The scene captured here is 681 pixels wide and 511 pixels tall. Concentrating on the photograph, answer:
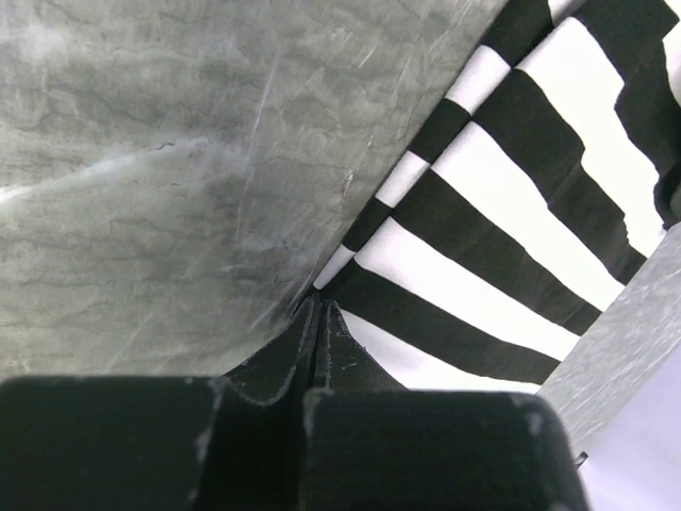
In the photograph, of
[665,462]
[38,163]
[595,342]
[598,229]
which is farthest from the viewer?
[665,462]

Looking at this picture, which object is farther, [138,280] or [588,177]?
[588,177]

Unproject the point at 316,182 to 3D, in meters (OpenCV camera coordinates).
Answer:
(-0.007, -0.023, 0.128)

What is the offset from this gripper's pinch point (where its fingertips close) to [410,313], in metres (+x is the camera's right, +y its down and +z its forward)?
(0.033, 0.003, 0.008)

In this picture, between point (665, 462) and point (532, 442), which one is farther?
point (665, 462)

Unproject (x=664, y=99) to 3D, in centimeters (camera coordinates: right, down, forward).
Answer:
(13.3, -6.5, 16.8)

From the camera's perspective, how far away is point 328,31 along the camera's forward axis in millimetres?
105

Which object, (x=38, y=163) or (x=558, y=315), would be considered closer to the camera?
(x=38, y=163)

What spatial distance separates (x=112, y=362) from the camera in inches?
5.01

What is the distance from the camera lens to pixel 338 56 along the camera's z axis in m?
0.11

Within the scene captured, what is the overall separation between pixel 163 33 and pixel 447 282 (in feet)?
0.39

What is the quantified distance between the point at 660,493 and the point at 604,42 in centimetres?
67.3

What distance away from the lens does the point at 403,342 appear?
162mm

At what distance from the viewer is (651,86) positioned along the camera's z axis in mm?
160

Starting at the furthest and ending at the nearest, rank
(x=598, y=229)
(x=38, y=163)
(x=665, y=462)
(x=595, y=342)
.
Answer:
(x=665, y=462), (x=595, y=342), (x=598, y=229), (x=38, y=163)

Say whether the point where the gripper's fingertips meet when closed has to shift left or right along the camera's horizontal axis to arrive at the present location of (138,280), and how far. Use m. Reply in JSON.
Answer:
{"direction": "left", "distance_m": 0.051}

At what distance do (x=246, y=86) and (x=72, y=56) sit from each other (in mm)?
36

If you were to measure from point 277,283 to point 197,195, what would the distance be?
0.143ft

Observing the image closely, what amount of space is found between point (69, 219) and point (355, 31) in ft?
0.28

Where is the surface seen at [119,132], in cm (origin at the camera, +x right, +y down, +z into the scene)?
(-5.0, -2.9, 9.5)

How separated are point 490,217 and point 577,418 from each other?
1.441ft

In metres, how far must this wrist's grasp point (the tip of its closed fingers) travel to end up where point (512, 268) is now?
0.08

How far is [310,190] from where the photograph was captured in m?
0.13

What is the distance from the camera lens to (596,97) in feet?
0.47

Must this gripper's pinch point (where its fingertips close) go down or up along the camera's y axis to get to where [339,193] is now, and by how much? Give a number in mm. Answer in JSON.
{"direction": "up", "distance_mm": 39}

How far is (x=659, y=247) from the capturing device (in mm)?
300

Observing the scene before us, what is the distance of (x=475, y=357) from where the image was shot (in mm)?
187
